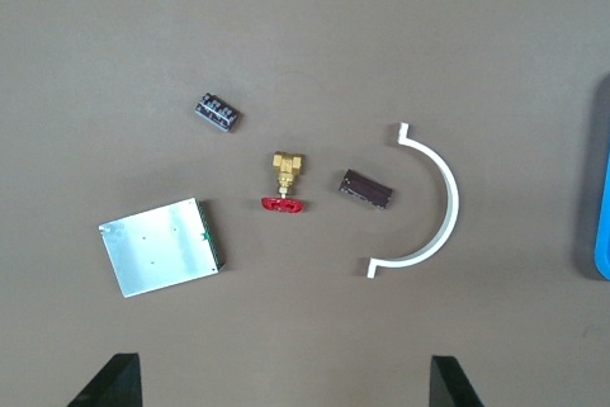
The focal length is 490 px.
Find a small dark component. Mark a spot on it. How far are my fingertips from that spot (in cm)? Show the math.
Where the fingertips would meet: pixel (285, 382), depth: about 16.4 cm
Small dark component: pixel (358, 185), depth: about 60.8 cm
Forward = object depth - fingertip depth = 60.8 - 16.4 = 44.4 cm
Right of the fingertips: about 6.2 cm
Down from the fingertips: about -7.6 cm
Distance = sqrt(forward^2 + right^2 + down^2) = sqrt(44.4^2 + 6.2^2 + (-7.6)^2) = 45.5 cm
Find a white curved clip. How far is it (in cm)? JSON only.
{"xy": [452, 213], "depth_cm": 60.8}
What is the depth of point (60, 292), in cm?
66.7
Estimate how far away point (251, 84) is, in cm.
61.8
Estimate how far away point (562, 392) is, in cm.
65.6
